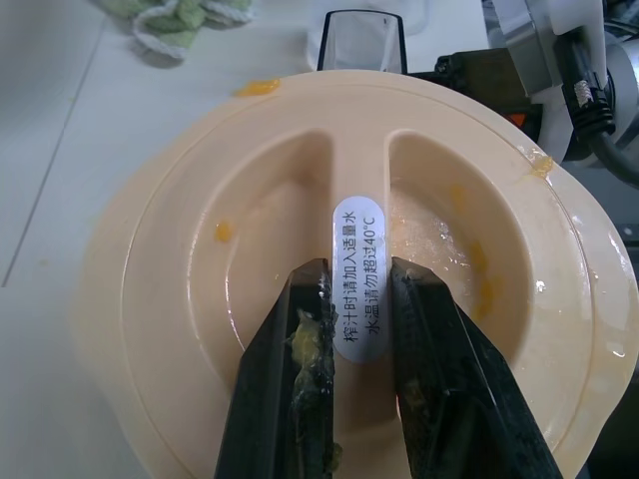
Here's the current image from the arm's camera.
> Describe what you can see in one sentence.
Two dark gripper fingers smeared with pulp are at the raised bar of a round cream-coloured lid with a white label, on a white surface with a green and white cloth in the background.
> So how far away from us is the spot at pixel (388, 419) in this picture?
About 8.5 centimeters.
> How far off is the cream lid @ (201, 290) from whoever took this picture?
It's roughly 10.4 centimeters from the lens.
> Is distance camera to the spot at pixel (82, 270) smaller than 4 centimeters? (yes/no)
No
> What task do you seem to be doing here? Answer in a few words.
Handling a juicer lid
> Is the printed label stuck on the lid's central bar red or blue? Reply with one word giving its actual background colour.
White
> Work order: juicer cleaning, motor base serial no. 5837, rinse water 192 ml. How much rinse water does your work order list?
The work order lists 192 ml of rinse water.
